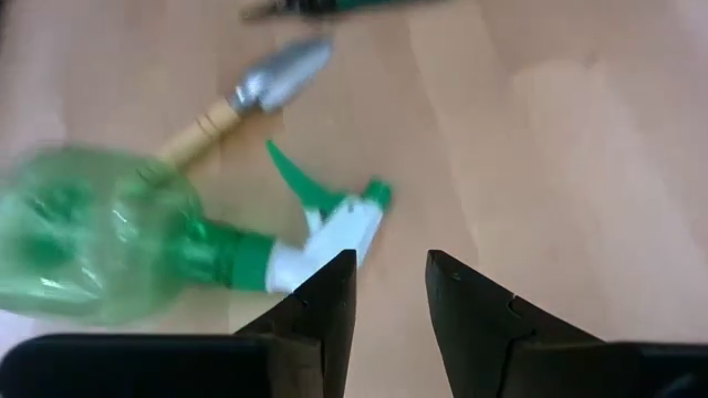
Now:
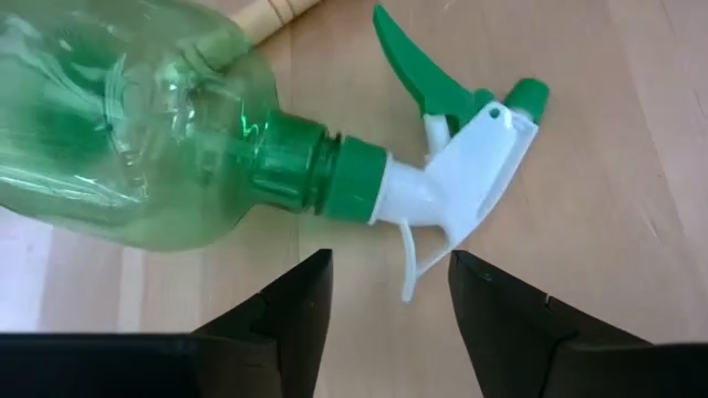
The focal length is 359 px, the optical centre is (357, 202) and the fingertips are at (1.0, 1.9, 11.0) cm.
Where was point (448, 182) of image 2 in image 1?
[321, 257]
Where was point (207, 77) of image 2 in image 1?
[147, 197]
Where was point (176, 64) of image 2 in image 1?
[121, 196]
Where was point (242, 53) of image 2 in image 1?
[173, 175]
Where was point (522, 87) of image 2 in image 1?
[372, 185]
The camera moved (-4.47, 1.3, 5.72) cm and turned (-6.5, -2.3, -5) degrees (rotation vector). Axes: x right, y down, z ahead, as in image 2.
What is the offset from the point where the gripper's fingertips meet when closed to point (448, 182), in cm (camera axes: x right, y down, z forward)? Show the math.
In image 1: (321, 257)
Lens distortion: small
Corrected for the turn = (321, 257) rotated by (6.5, 2.3, 5) degrees = (333, 213)
Parallax in x = 333 − 448 = -115 px
Pixels from centre = 333 − 357 = -24 px
Depth = (focal length × move right − pixels from centre × move ahead) ÷ parallax = (359 × (-4.47) − (-24) × 5.72) ÷ (-115) = (-1604.73 − (-137.28)) ÷ (-115) = -1467.45 ÷ (-115) = 12.8 cm
Right of the camera = (x − centre x) × depth ÷ focal length = (448 − 357) × 12.8 ÷ 359 = 3.2 cm
Down from the camera = (y − centre y) × depth ÷ focal length = (182 − 202) × 12.8 ÷ 359 = -0.7 cm
Offset = (right, down, depth) − fingertips = (3.2, -0.7, 12.8) − (1.0, 1.9, 11.0) = (2.2, -2.6, 1.8) cm
Would closing now pinch that exact spot? no
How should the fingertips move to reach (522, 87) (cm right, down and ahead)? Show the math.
In image 1: (372, 185)
Lens distortion: small
Corrected for the turn = (372, 185) rotated by (6.5, 2.3, 5) degrees = (390, 146)
Parallax in x = 390 − 522 = -132 px
Pixels from centre = 390 − 357 = 33 px
Depth = (focal length × move right − pixels from centre × move ahead) ÷ parallax = (359 × (-4.47) − 33 × 5.72) ÷ (-132) = (-1604.73 − 188.76) ÷ (-132) = -1793.49 ÷ (-132) = 13.6 cm
Right of the camera = (x − centre x) × depth ÷ focal length = (522 − 357) × 13.6 ÷ 359 = 6.3 cm
Down from the camera = (y − centre y) × depth ÷ focal length = (87 − 202) × 13.6 ÷ 359 = -4.4 cm
Offset = (right, down, depth) − fingertips = (6.3, -4.4, 13.6) − (1.0, 1.9, 11.0) = (5.3, -6.3, 2.6) cm
Would closing now pinch that exact spot? no
